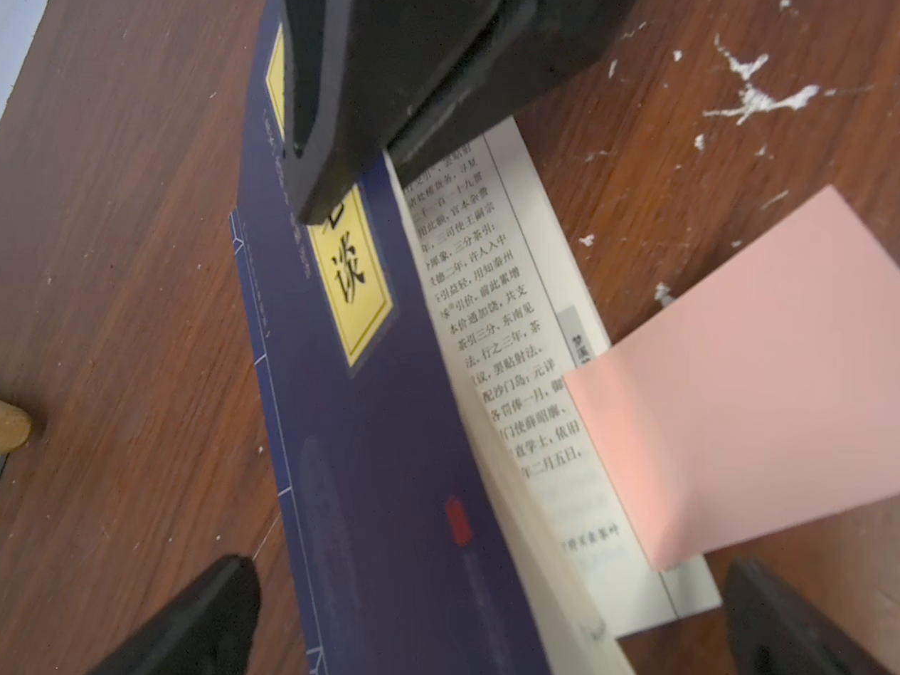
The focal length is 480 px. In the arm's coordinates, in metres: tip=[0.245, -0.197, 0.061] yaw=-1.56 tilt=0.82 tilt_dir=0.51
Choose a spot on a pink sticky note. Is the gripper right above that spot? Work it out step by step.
Pink sticky note: pixel (790, 379)
Where the gripper would land: (564, 506)
Error right in the image: about 0.059 m
Error up in the image: about 0.031 m
Image right, in the arm's axes = (cos(yaw), sin(yaw)) = (cos(-1.56), sin(-1.56)) = (0.011, -1.000)
Image up, in the arm's axes = (-sin(yaw), cos(yaw)) = (1.000, 0.011)
Move = error right * image right + error up * image up = 0.059 * (0.011, -1.000) + 0.031 * (1.000, 0.011) = (0.032, -0.059) m
Target = tip + move = (0.245, -0.197) + (0.032, -0.059) = (0.277, -0.256) m
Length of the move = sqrt(0.032^2 + (-0.059)^2) = 0.067 m
Lined up (within 0.02 m)? 0.067 >= 0.02, so no
